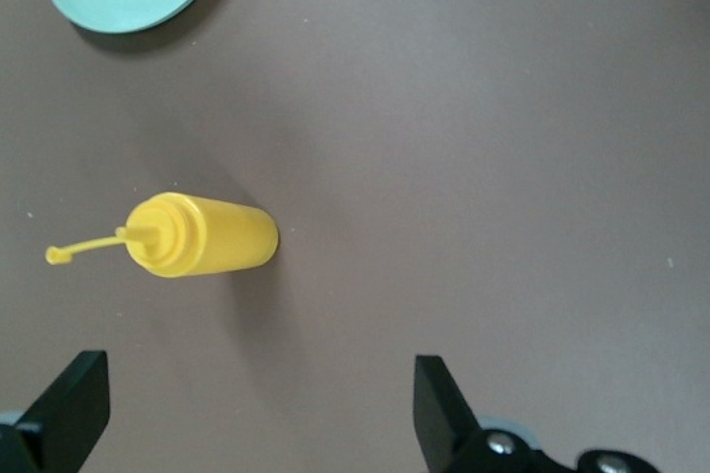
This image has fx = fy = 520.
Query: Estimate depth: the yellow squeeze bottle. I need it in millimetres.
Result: 291 millimetres
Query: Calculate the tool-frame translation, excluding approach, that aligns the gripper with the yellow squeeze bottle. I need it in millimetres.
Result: left: 55 millimetres; up: 12 millimetres
